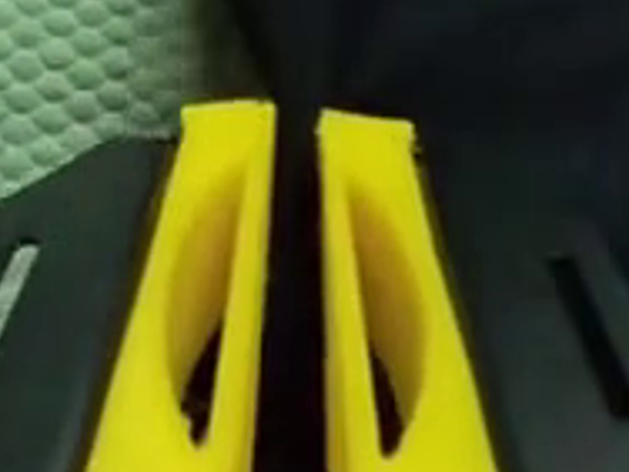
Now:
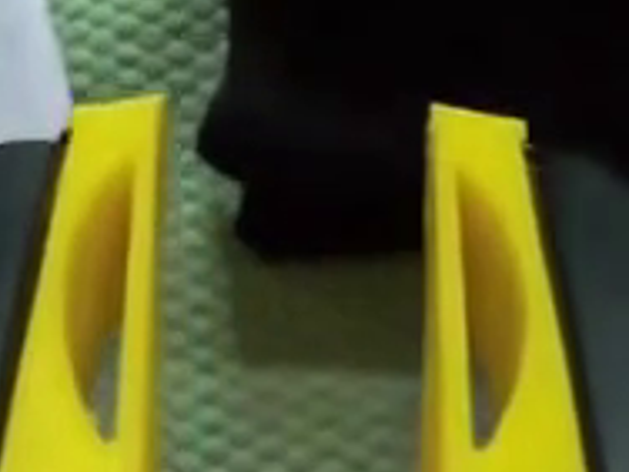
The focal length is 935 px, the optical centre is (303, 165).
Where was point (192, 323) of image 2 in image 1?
out of view
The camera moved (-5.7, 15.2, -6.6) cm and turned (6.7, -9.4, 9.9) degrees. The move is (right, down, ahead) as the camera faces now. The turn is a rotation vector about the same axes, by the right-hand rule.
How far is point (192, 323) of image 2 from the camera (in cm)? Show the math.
Same point in image 1: out of view, so can't triangulate
Estimated depth ≈ 20.3 cm
